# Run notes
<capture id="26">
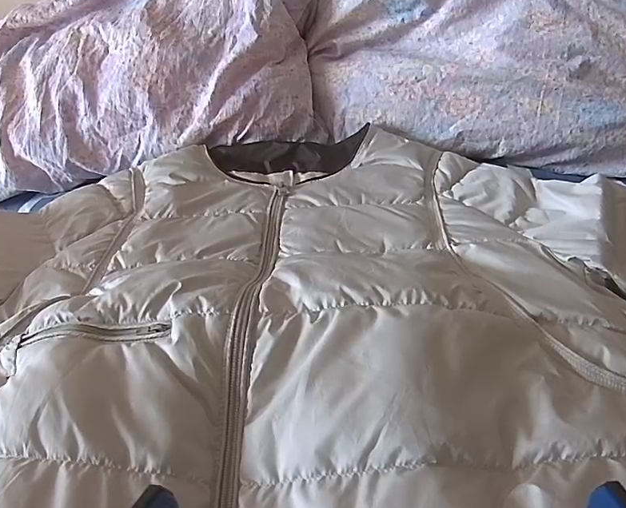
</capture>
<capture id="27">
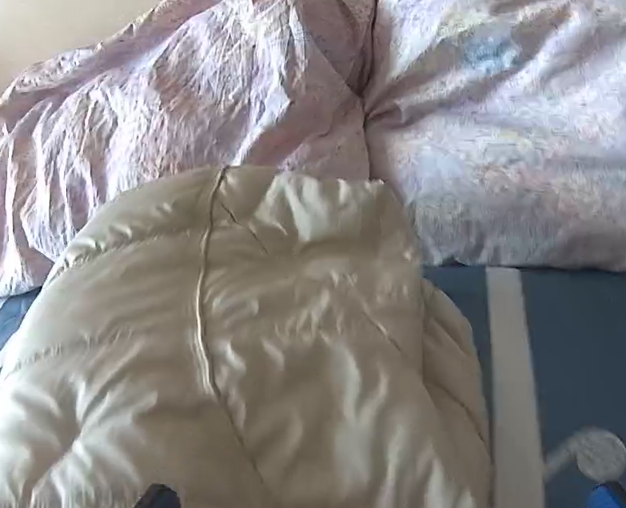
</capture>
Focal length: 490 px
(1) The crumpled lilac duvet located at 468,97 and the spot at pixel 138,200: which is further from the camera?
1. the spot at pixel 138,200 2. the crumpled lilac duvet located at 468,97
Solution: 2
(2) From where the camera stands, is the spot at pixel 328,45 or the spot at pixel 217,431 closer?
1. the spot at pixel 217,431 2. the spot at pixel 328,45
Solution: 1
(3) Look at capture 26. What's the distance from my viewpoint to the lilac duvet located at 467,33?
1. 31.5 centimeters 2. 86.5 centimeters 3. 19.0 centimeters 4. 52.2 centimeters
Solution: 4
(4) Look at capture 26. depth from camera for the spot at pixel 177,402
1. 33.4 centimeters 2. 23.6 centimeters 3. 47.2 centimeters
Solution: 2
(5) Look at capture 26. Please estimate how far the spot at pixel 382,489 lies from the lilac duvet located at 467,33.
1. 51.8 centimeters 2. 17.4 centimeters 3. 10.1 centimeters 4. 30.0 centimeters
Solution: 1
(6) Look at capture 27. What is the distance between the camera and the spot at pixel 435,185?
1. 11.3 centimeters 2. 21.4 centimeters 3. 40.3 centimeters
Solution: 3
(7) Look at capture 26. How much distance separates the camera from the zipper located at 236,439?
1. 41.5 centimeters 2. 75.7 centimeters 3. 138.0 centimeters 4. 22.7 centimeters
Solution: 4
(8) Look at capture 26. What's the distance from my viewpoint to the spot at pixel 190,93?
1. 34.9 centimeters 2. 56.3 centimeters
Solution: 2
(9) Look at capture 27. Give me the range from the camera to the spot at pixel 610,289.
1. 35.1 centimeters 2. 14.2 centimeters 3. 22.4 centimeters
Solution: 1
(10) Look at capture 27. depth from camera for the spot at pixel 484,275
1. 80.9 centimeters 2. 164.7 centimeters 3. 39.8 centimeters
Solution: 3
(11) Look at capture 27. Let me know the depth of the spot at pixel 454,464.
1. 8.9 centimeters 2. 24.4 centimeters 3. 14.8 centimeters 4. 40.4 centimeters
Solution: 3
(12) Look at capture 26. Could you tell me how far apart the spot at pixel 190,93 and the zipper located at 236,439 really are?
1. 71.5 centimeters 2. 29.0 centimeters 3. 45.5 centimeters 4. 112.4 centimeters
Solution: 3
